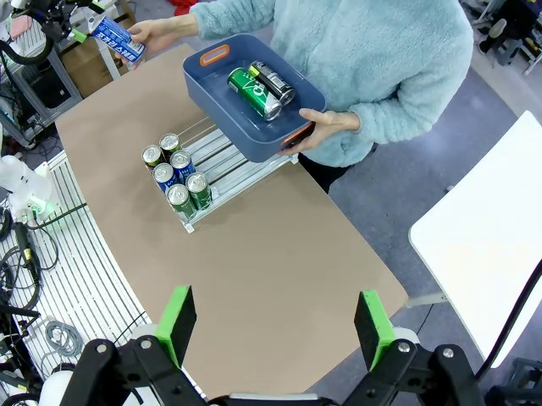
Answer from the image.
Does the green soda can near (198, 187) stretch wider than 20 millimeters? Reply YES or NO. YES
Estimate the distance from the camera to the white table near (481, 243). Around 845 millimeters
